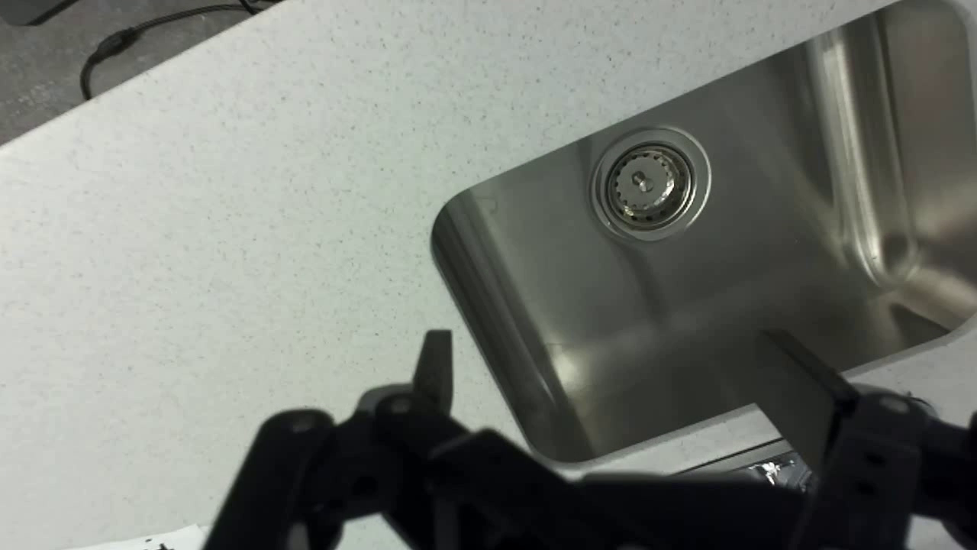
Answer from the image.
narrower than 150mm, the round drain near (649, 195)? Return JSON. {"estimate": true}
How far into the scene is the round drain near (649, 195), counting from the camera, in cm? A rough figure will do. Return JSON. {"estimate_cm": 57}
